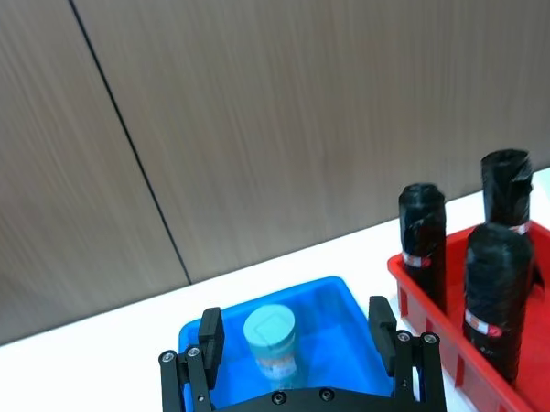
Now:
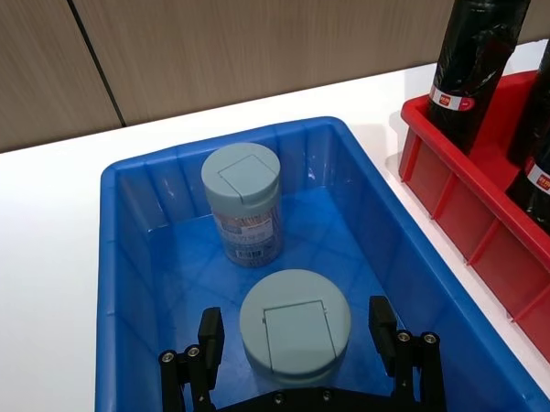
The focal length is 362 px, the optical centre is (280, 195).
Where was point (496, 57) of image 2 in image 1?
[433, 234]
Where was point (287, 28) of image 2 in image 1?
[305, 203]
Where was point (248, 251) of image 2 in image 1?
[279, 383]
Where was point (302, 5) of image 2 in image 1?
[313, 187]
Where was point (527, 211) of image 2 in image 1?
[472, 343]
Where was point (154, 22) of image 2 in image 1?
[211, 214]
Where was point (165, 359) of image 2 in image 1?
on the gripper
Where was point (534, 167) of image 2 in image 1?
[467, 310]
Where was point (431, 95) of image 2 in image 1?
[403, 255]
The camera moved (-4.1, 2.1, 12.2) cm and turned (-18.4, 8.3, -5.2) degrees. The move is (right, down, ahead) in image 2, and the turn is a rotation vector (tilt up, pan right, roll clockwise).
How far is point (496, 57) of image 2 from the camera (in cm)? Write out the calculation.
Same point in image 1: (433, 234)
Lens distortion: small
Without the rotation = (433, 234) rotated by (18.4, -8.3, 5.2) degrees = (377, 128)
Shift in x = 377 - 496 = -119 px
Pixels from centre = 377 - 280 = 97 px
Depth = (focal length * move right - pixels from centre * move ahead) / shift = (362 * (-4.1) - 97 * 12.2) / (-119) = (-1484.2 - 1183.4) / (-119) = -2667.6 / (-119) = 22.4 cm
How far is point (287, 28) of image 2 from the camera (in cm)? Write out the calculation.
Same point in image 1: (305, 203)
Lens distortion: small
Without the rotation = (305, 203) rotated by (18.4, -8.3, 5.2) degrees = (257, 83)
Shift in y = 83 - 28 = 55 px
Pixels from centre = 83 - 195 = -112 px
Depth = (focal length * move down - pixels from centre * move ahead) / shift = (362 * 2.1 - (-112) * 12.2) / 55 = (760.2 - (-1366.4)) / 55 = 2126.6 / 55 = 38.7 cm
